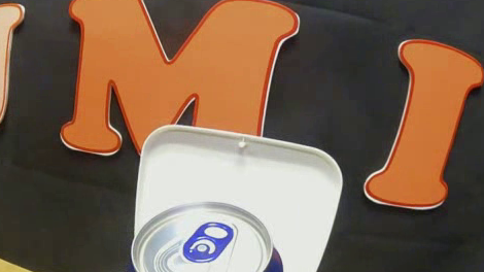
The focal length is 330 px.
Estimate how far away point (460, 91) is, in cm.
34.8
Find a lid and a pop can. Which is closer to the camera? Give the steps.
Lid: pixel (271, 176), depth ~ 26.1 cm
Pop can: pixel (203, 262), depth ~ 10.9 cm
Comparison: 10.9 < 26.1
Closer to the camera: pop can
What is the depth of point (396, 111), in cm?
38.1
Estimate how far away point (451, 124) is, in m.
0.367
